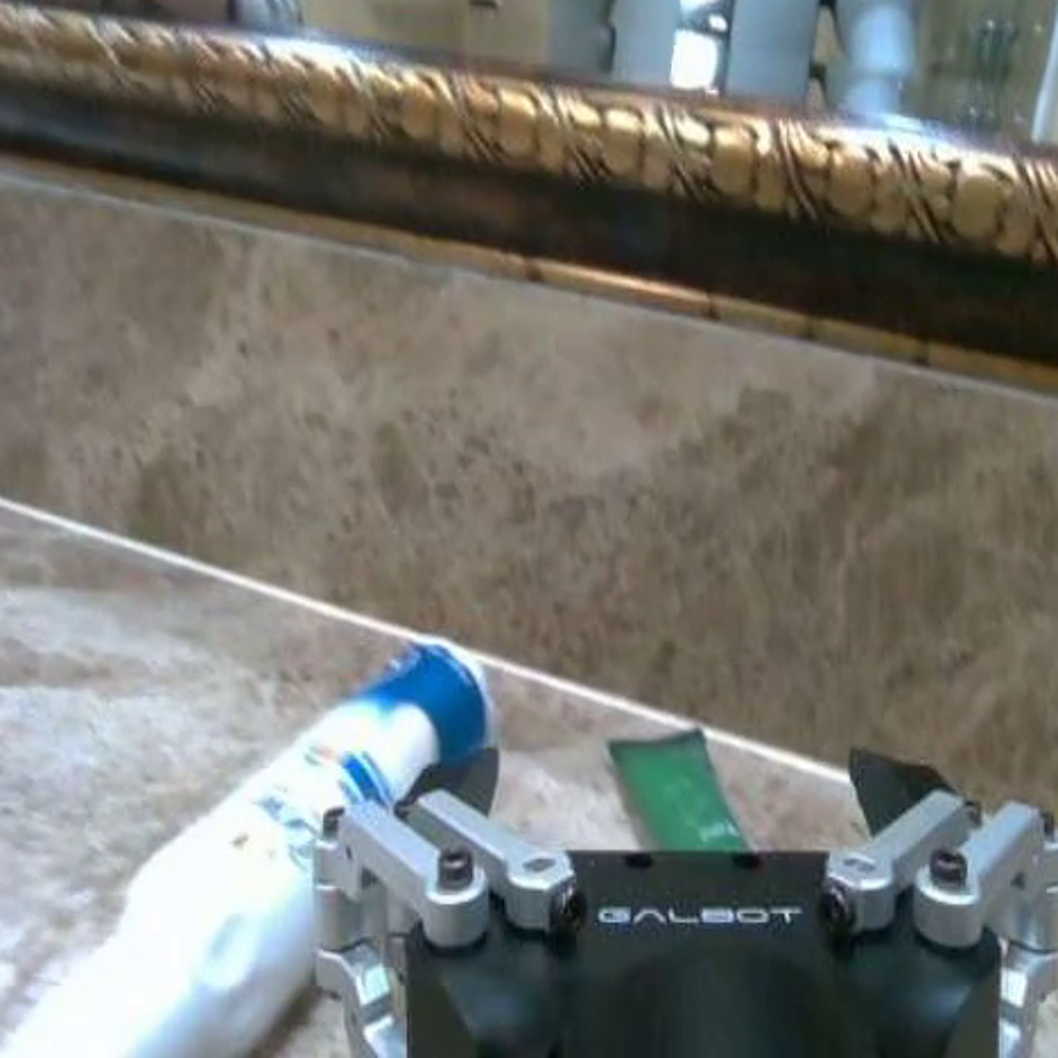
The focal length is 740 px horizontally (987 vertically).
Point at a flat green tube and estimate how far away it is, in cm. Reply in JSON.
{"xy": [665, 787], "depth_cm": 24.8}
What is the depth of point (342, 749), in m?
0.20
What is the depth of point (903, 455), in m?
0.27
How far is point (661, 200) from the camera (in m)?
0.26
